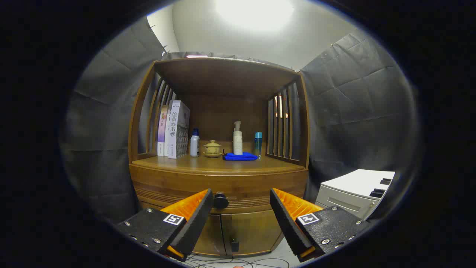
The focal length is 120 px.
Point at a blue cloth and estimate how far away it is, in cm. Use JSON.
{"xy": [247, 156], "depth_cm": 47.7}
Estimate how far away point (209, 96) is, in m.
0.61
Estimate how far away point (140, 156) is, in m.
0.29
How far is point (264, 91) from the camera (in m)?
0.54
